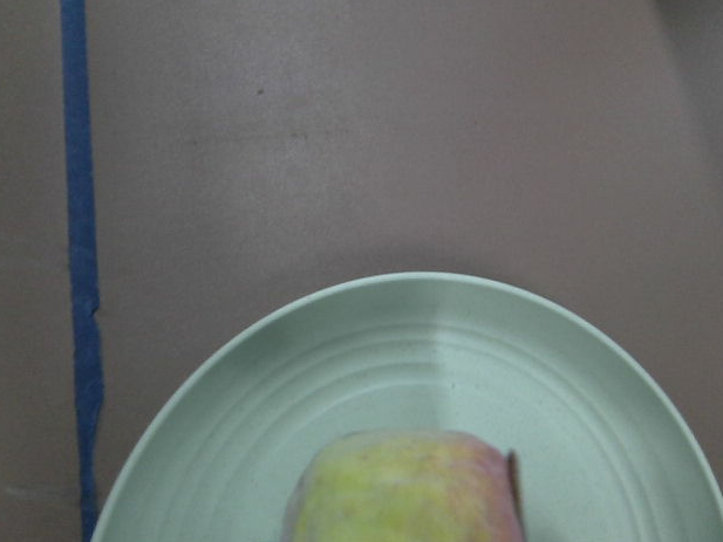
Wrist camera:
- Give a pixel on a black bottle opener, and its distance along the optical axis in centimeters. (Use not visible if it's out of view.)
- not visible
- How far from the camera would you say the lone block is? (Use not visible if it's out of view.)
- not visible
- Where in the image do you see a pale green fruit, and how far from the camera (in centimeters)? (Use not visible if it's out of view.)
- column 404, row 498, 13.0 centimeters
